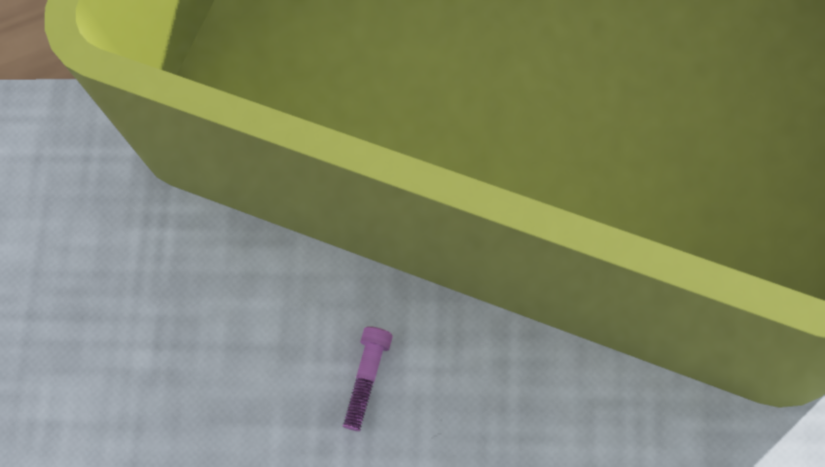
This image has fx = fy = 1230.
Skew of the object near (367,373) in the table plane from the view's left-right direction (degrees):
75
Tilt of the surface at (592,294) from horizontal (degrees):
90
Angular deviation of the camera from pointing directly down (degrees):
20
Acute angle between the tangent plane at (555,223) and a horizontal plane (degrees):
0
